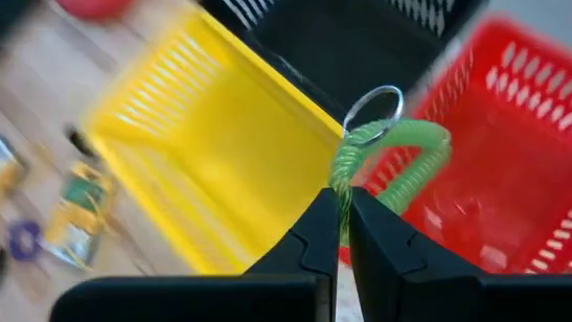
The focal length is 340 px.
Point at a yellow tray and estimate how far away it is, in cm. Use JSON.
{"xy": [215, 141], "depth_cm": 26.1}
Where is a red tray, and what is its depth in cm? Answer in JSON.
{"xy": [535, 204], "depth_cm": 20.6}
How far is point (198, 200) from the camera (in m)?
0.237
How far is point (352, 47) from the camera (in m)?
0.252
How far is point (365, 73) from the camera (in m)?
0.246
